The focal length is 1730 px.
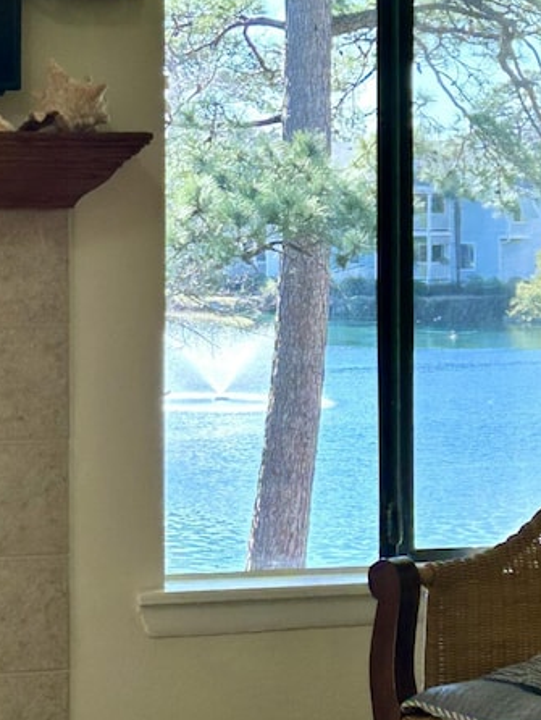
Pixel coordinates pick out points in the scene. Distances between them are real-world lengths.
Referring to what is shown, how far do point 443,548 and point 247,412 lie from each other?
1.59 ft

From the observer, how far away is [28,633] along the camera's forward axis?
10.5ft

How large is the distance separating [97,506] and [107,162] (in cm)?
67

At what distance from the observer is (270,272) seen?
3364mm

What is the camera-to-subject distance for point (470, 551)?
3466 millimetres

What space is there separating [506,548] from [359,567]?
0.50 m

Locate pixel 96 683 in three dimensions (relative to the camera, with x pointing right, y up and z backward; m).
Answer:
(-0.33, -0.60, -3.25)

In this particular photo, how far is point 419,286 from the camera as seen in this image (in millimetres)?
3429

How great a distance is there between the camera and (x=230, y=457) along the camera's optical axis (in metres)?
3.35

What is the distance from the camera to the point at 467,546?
346 centimetres

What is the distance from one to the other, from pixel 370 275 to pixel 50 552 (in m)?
0.83

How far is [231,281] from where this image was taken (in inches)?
132

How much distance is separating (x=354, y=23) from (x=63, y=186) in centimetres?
73

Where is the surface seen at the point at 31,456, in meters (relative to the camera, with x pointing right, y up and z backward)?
(-0.44, -0.18, -3.19)

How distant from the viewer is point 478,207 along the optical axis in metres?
3.44

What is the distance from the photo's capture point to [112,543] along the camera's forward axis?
3239 mm

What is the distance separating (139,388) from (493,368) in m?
0.72

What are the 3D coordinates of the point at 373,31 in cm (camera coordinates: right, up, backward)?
(20, 65, -339)
